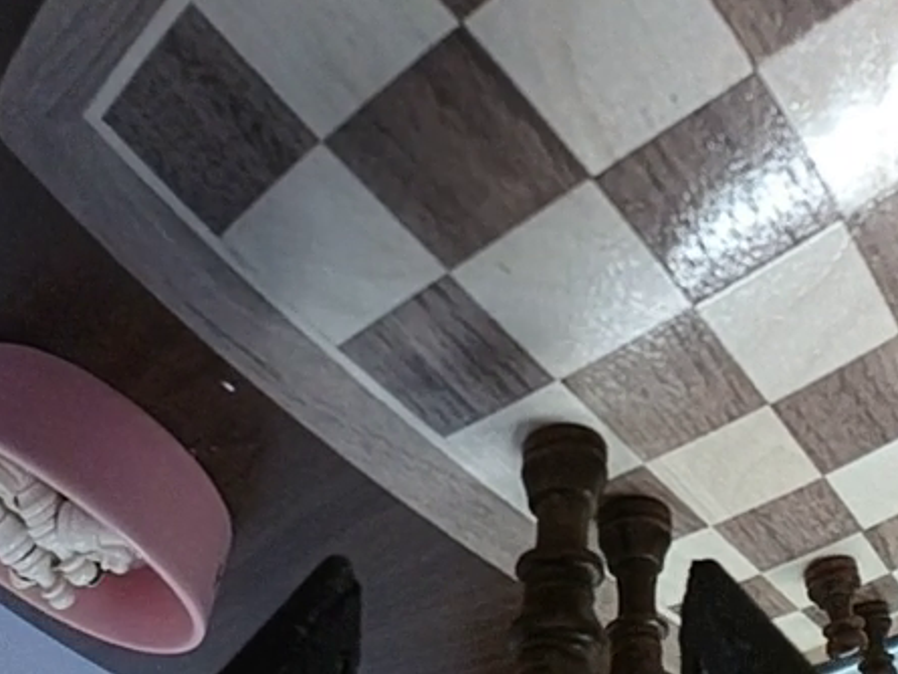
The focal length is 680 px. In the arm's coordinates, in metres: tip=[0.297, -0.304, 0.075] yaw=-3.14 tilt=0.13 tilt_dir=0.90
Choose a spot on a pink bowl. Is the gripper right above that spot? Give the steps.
Pink bowl: pixel (41, 412)
Where the gripper would land: (539, 404)
Gap right in the picture ~ -0.139 m
Gap up in the picture ~ -0.027 m
Picture right, in the arm's axes = (cos(yaw), sin(yaw)) = (cos(-3.14), sin(-3.14)) = (-1.000, -0.002)
Picture up, in the arm's axes = (-sin(yaw), cos(yaw)) = (0.002, -1.000)
Move = gap right * picture right + gap up * picture up = -0.139 * (-1.000, -0.002) + (-0.027) * (0.002, -1.000) = (0.139, 0.027) m
Target = tip + move = (0.297, -0.304) + (0.139, 0.027) = (0.436, -0.277) m
Length of the move = sqrt(0.139**2 + 0.027**2) = 0.142 m
Lined up (within 0.02 m)? 0.142 >= 0.02, so no
